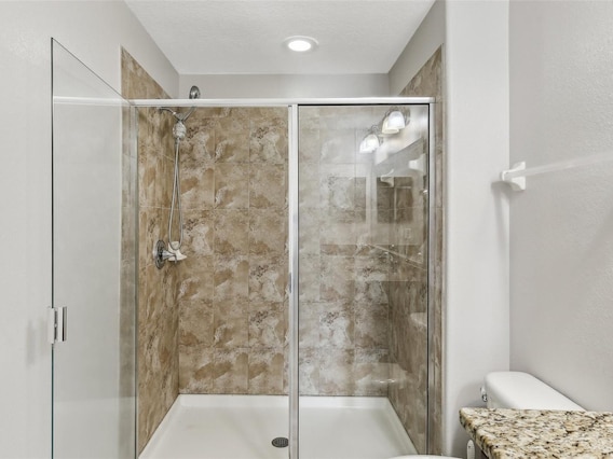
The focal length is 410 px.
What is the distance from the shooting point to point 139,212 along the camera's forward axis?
2.29 m

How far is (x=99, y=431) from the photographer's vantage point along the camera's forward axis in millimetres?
1788

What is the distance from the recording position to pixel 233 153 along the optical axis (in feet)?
10.2

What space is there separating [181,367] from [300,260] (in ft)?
5.51

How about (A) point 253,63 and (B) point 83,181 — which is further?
(A) point 253,63

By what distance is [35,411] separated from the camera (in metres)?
1.38

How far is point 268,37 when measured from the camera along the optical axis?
2446mm

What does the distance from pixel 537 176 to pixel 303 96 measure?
190 centimetres

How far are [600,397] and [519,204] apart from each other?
2.72 feet

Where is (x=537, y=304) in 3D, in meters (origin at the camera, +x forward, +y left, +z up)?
(1.69, -0.96, -0.31)

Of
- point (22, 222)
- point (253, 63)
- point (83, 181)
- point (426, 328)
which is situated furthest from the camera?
point (253, 63)

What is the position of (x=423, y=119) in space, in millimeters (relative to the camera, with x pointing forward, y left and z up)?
(2078, -593, 559)

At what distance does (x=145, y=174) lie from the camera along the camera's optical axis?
2364 millimetres

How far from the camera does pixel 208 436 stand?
2.71 meters

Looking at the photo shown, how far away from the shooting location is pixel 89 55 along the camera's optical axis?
1.72 m

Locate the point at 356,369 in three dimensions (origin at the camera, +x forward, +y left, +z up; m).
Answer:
(2.15, -0.26, -0.73)

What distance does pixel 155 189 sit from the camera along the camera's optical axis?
102 inches

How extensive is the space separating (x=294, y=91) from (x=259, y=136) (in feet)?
1.40

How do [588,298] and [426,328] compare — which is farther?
[426,328]

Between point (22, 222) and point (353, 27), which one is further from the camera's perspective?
point (353, 27)

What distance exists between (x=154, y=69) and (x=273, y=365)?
2201 millimetres

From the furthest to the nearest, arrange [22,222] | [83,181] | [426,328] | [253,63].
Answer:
[253,63], [426,328], [83,181], [22,222]

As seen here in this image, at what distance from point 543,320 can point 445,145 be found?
34.2 inches
